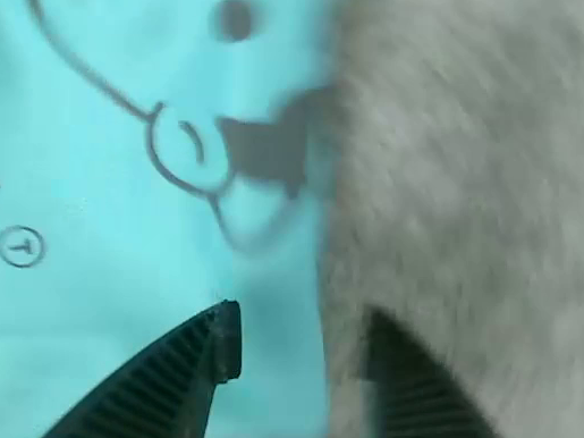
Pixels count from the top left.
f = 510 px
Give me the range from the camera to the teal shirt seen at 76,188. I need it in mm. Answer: 156
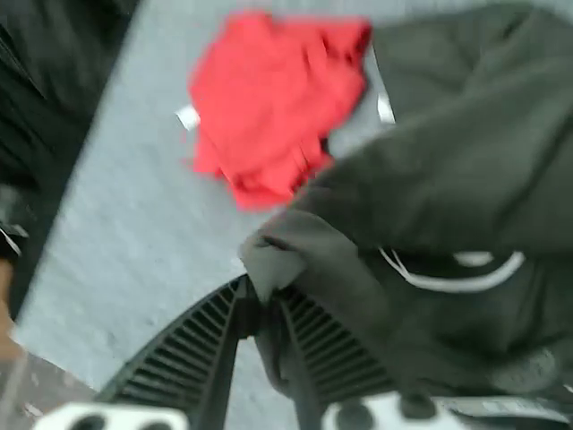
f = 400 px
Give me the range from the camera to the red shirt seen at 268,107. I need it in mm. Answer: 334
